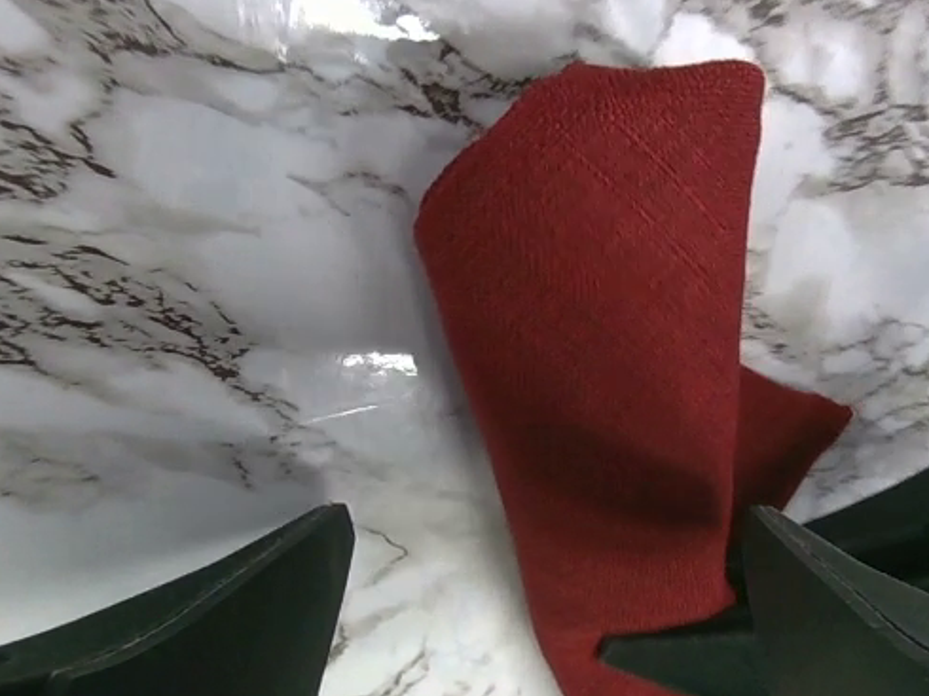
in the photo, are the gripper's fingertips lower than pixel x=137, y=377 Yes
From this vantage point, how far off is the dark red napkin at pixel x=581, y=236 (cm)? 12.7 cm
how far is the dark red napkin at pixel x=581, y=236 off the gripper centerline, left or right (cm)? Right: 0.7 cm
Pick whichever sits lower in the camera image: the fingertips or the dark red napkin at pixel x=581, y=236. The fingertips
